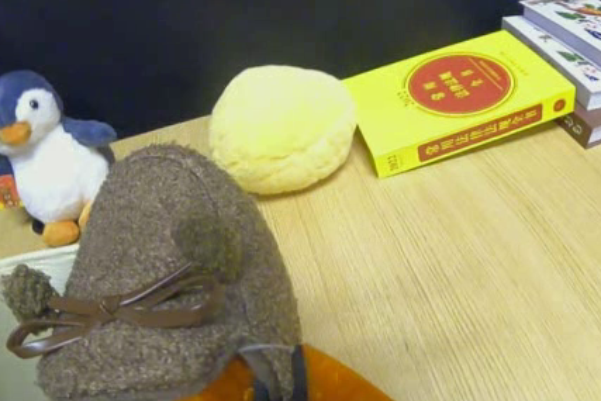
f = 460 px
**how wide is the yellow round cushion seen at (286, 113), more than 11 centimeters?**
yep

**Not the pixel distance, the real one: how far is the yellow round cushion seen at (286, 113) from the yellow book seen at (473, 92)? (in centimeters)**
24.0 centimeters

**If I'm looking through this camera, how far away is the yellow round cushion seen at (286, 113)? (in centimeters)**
47.0 centimeters

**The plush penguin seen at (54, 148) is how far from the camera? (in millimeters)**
479 millimeters

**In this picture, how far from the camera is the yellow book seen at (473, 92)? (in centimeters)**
52.7 centimeters

